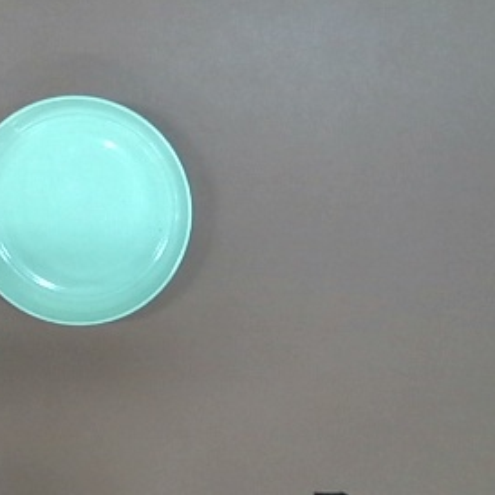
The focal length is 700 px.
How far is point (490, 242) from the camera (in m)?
0.616
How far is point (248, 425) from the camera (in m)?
0.655
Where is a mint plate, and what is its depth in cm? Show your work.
Location: (78, 208)
Edges: (76, 96), (76, 326)
Size in pixels = 326 - 96 = 230 px
Real size ~ 19.9 cm
Distance = focal length * real size / size in pixels = 700 * 19.9 / 230 = 60.6 cm
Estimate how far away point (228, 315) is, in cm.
63.7
